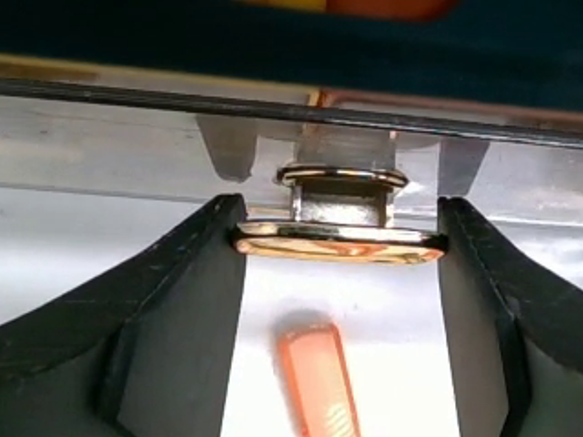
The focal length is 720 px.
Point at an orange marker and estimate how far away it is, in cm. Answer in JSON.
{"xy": [317, 386], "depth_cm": 29.7}
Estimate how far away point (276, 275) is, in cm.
31.7
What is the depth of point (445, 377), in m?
0.32
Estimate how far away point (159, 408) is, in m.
0.09
